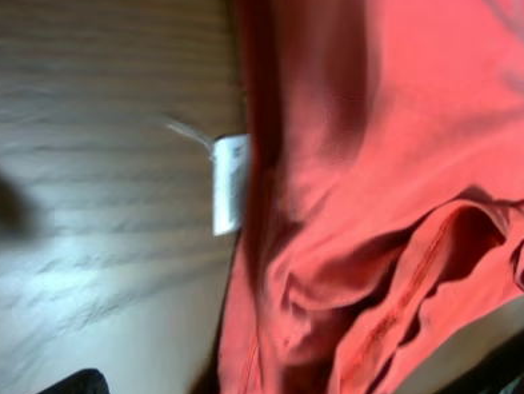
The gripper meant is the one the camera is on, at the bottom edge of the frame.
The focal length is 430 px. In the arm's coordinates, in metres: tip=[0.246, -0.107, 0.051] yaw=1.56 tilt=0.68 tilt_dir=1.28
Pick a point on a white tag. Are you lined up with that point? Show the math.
White tag: at (228, 182)
Going straight down, the gripper lands at: (188, 250)
Error right in the picture: about 0.016 m
Error up in the picture: about 0.019 m
Picture right, in the arm's axes = (cos(yaw), sin(yaw)) = (cos(1.56), sin(1.56)) = (0.011, 1.000)
Picture up, in the arm's axes = (-sin(yaw), cos(yaw)) = (-1.000, 0.011)
Move = error right * picture right + error up * picture up = 0.016 * (0.011, 1.000) + 0.019 * (-1.000, 0.011) = (-0.019, 0.016) m
Target = tip + move = (0.246, -0.107) + (-0.019, 0.016) = (0.227, -0.091) m
Distance to move = sqrt((-0.019)^2 + 0.016^2) = 0.025 m
Lined up (within 0.02 m)? 0.025 >= 0.02, so no
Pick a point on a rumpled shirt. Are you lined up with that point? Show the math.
Rumpled shirt: at (419, 195)
Going straight down, the gripper lands at: (188, 250)
Error right in the picture: about 0.084 m
Error up in the picture: about -0.001 m
Picture right, in the arm's axes = (cos(yaw), sin(yaw)) = (cos(1.56), sin(1.56)) = (0.011, 1.000)
Picture up, in the arm's axes = (-sin(yaw), cos(yaw)) = (-1.000, 0.011)
Move = error right * picture right + error up * picture up = 0.084 * (0.011, 1.000) + (-0.001) * (-1.000, 0.011) = (0.002, 0.084) m
Target = tip + move = (0.246, -0.107) + (0.002, 0.084) = (0.248, -0.023) m
Distance to move = sqrt(0.002^2 + 0.084^2) = 0.084 m
Lined up (within 0.02 m)? 0.084 >= 0.02, so no
